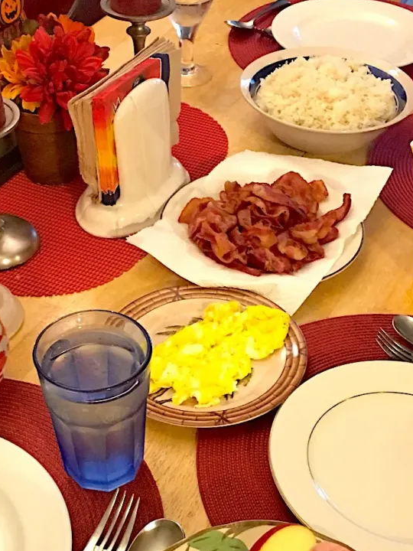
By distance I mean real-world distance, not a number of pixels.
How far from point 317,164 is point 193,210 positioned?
0.26 meters

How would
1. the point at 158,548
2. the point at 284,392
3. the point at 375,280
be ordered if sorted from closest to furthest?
the point at 158,548 → the point at 284,392 → the point at 375,280

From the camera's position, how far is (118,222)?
116 centimetres

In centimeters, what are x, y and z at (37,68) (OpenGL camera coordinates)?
(-26, 31, -114)

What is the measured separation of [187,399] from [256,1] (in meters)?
1.30

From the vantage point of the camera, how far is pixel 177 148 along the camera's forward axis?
1367mm

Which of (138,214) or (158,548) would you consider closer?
(158,548)

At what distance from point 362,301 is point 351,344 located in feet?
0.36

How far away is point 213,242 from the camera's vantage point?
1076 millimetres

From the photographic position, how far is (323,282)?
3.61ft

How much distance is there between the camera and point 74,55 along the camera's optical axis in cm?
114

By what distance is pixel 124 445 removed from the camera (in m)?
0.77

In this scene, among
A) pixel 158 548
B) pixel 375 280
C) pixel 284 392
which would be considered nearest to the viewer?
pixel 158 548

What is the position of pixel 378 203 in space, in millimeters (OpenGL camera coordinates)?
(292, 119, -1261)

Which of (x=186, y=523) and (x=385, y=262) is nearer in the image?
(x=186, y=523)

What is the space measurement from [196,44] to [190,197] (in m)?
0.65

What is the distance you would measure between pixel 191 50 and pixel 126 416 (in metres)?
1.08

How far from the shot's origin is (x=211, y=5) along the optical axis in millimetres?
1790

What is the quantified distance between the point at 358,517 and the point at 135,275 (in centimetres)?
51

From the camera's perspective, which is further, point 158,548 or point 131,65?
point 131,65

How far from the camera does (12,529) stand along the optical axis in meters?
0.72

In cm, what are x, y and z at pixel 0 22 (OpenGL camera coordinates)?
(-33, 40, -121)

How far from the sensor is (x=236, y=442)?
85cm
